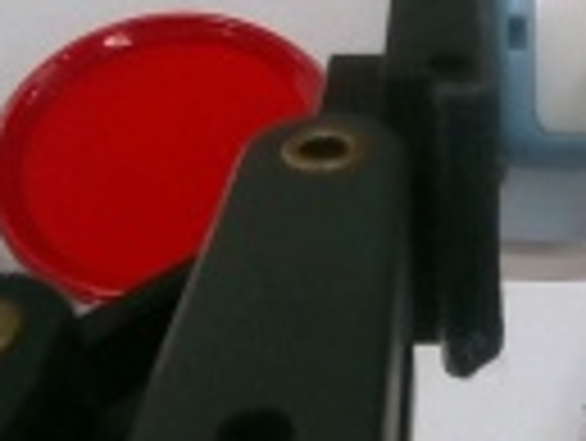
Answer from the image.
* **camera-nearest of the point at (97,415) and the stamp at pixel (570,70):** point at (97,415)
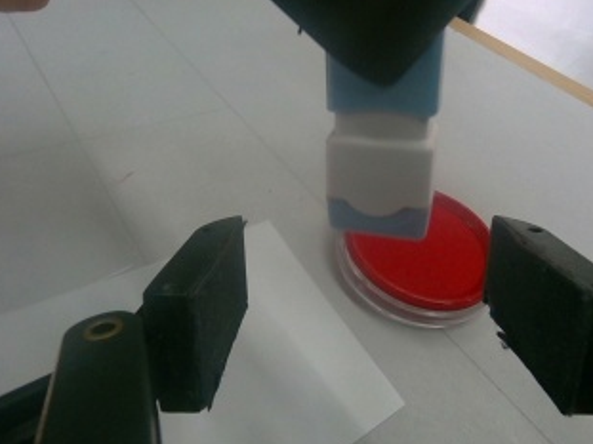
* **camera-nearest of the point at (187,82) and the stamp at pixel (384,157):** stamp at pixel (384,157)
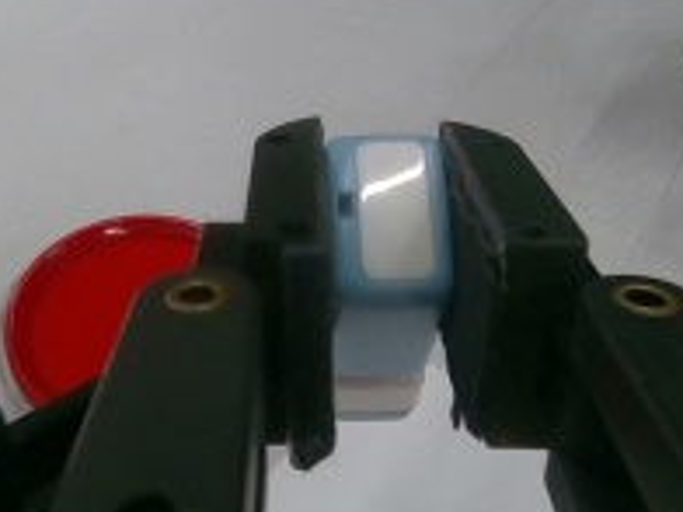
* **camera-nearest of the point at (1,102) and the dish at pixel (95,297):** dish at pixel (95,297)
